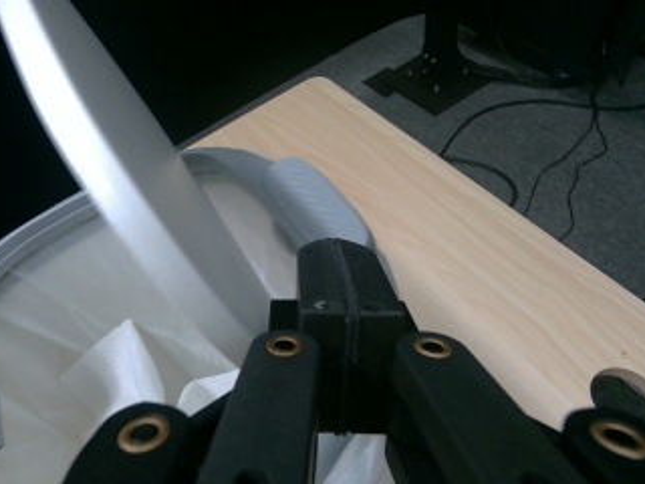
1. depth of point [587, 176]
1260 mm
2. Using depth, how far is point [587, 176] from point [259, 432]?
1426 mm
3. What distance is point [563, 295] from the camera at?
418 mm
4. What's the camera's distance to point [547, 39]?
1405 mm
5. Point [527, 289] or point [15, 277]: which one is farther away from the camera?
point [527, 289]
